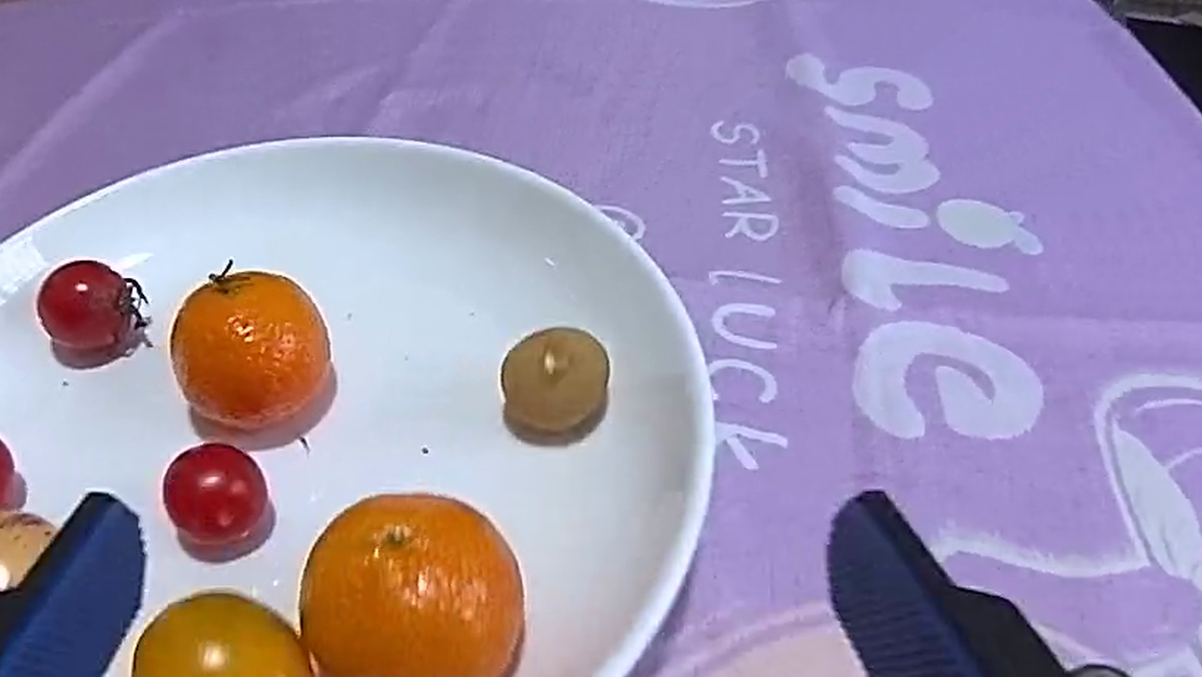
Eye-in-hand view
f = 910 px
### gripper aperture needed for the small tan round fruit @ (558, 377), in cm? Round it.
Approximately 3cm.

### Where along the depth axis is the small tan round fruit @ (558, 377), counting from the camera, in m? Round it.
Approximately 0.24m.

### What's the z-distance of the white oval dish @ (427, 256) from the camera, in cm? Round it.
Approximately 31cm.

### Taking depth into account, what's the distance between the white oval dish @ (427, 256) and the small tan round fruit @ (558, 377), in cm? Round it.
Approximately 9cm.

